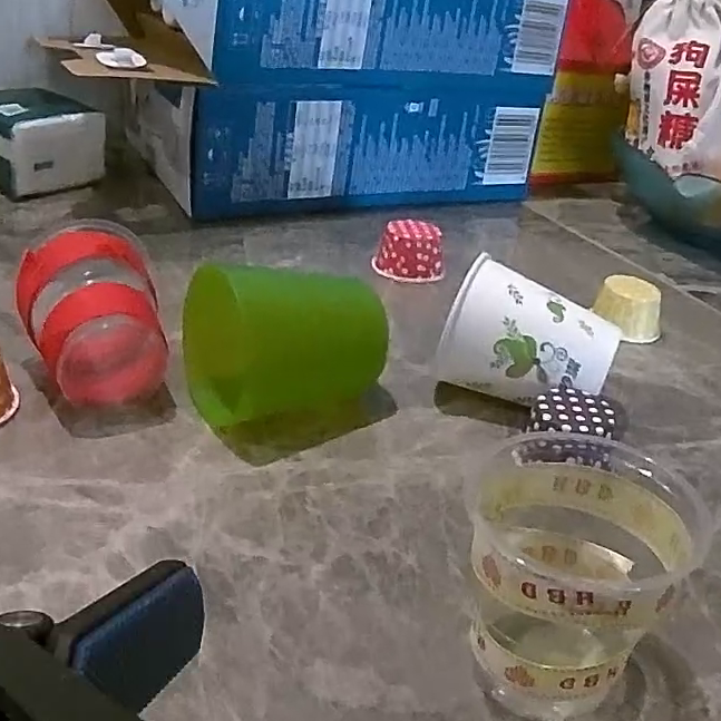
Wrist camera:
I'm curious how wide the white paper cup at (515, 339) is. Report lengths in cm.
5.7
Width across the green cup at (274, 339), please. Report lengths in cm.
6.2
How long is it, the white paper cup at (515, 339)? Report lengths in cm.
7.9
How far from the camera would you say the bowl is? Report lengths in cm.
63.6
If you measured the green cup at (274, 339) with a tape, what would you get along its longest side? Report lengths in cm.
9.6
